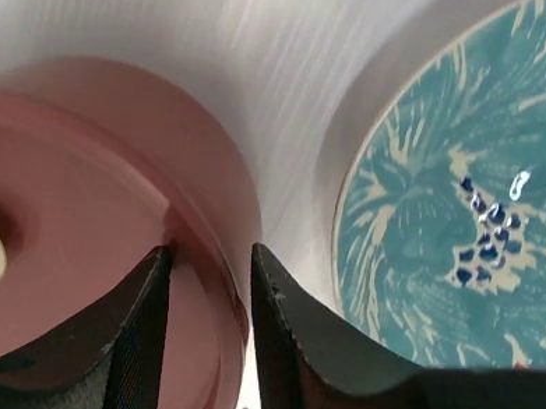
[INFO] additional distance the surface at (218, 166) beyond the surface at (123, 197): 4.0 cm.
[INFO] lens-to-surface at (386, 157) distance: 20.4 cm.
[INFO] the surface at (464, 218) camera distance: 22.3 cm.
[INFO] the surface at (185, 94) depth: 21.9 cm.
[INFO] viewer distance to the surface at (525, 133): 20.8 cm.
[INFO] sensor-to-surface at (42, 369) distance: 6.7 cm.
